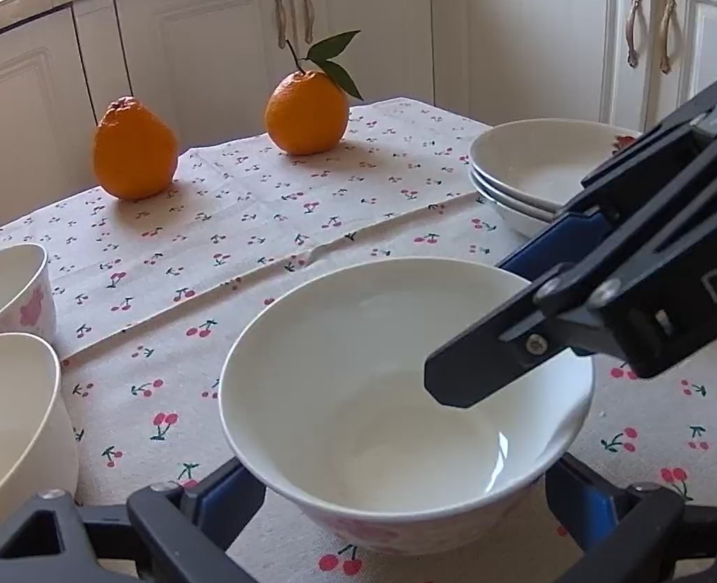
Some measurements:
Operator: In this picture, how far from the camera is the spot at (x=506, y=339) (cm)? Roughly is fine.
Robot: 12 centimeters.
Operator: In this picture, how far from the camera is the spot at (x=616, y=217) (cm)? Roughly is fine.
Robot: 16 centimeters.
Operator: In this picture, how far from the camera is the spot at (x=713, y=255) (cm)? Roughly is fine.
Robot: 7 centimeters.
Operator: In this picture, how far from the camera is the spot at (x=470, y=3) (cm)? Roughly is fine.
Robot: 106 centimeters.
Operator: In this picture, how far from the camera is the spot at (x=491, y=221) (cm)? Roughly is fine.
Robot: 34 centimeters.
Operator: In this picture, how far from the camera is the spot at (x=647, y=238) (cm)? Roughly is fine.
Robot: 9 centimeters.
